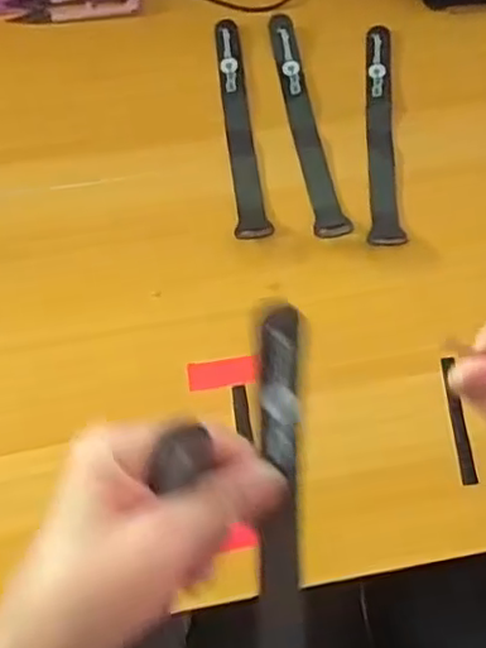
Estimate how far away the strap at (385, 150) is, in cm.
52.3
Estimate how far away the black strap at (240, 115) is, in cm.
52.3
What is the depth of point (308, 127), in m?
0.519
